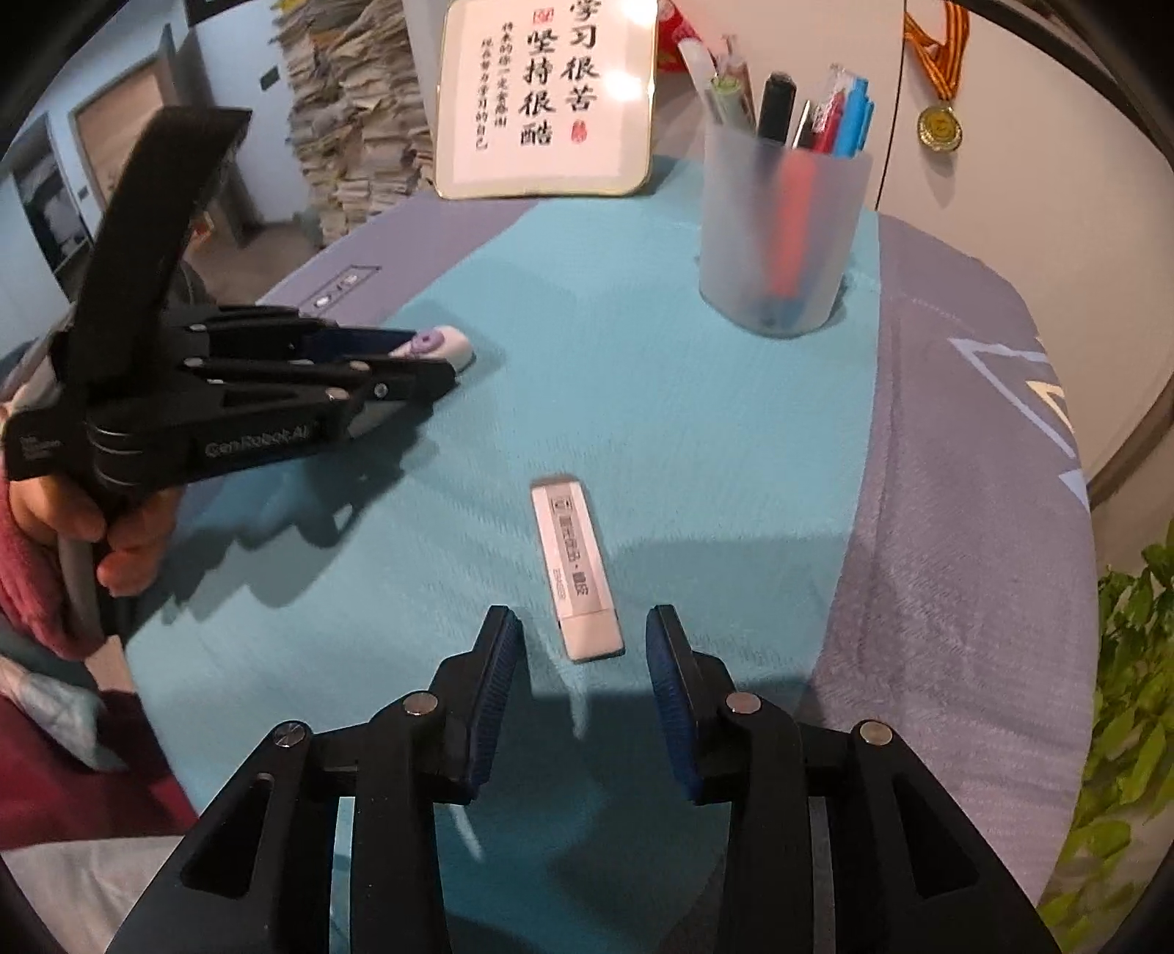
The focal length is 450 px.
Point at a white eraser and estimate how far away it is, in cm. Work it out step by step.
Position in the image: (585, 607)
Endpoints: (547, 574), (601, 560)
Apparent size = √((601 − 547)² + (574 − 560)²) = 56 px
Real size ≈ 1.6 cm
Depth = focal length × real size ÷ apparent size = 450 × 1.6 ÷ 56 = 12.9 cm
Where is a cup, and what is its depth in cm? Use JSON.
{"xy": [780, 213], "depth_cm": 14.0}
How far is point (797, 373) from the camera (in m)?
0.179
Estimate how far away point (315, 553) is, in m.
0.144
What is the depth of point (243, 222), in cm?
209.1
